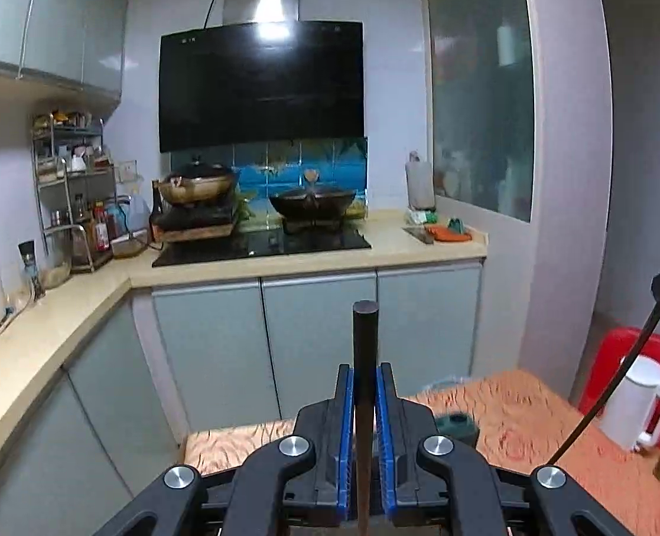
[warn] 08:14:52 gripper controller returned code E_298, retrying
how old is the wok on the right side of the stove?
the photo can't tell me how old the wok is.
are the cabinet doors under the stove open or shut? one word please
shut
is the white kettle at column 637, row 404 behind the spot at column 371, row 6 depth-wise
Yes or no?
no
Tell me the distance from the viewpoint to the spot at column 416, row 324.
That's 122.6 cm.
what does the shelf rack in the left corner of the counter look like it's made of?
it looks like it's made of metal.
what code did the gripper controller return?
it returned E_298
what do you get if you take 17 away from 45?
28
